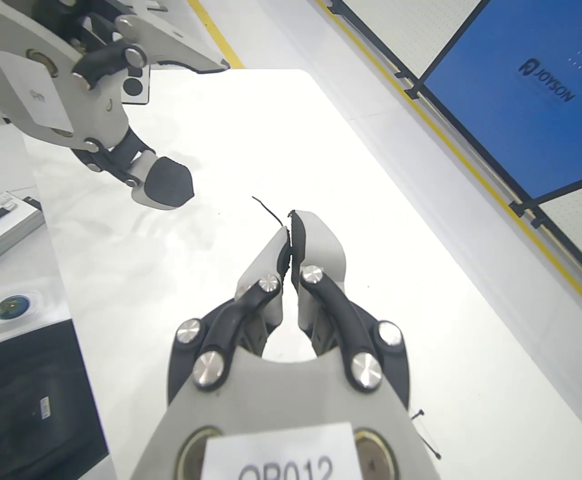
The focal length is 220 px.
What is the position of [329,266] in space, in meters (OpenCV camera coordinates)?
(0.017, 0.018, 0.097)

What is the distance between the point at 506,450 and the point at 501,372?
0.352 feet

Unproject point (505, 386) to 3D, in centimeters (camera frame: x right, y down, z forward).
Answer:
(35.6, 26.9, 34.6)

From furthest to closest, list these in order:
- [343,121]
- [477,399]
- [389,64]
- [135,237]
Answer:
[389,64] > [343,121] > [477,399] > [135,237]

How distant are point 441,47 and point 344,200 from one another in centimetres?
228.5

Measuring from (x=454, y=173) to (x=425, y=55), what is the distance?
3.694 ft

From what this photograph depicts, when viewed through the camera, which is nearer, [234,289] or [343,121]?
[234,289]

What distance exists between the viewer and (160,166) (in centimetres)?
18.3

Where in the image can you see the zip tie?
(268, 210)

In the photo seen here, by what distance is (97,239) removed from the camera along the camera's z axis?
0.844 ft

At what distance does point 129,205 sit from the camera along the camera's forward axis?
0.286 meters

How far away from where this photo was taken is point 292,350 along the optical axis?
0.276 metres

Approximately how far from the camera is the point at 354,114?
1.633 m

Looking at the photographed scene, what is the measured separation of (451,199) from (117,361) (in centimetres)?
194.3

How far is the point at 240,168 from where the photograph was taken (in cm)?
36.9

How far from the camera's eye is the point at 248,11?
70.67 inches

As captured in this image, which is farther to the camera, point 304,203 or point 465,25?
point 465,25

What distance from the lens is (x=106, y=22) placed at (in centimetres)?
11.1
